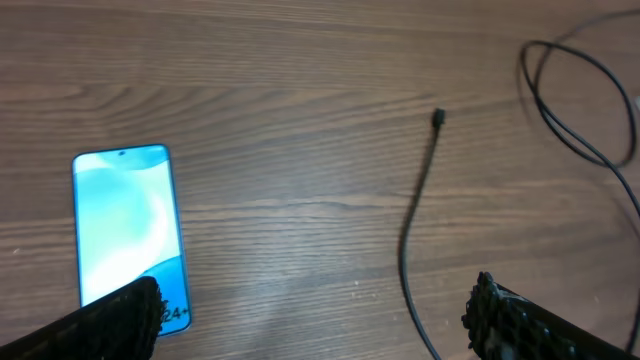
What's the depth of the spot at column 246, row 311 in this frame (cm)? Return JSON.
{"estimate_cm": 27.2}
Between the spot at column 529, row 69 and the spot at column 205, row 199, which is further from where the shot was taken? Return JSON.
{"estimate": "spot at column 529, row 69"}
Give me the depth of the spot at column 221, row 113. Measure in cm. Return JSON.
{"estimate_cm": 32.0}
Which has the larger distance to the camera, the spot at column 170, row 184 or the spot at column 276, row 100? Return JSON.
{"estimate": "spot at column 276, row 100"}
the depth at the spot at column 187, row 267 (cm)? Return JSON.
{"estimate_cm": 27.1}
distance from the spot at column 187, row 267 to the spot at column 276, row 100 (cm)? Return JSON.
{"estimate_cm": 18.3}
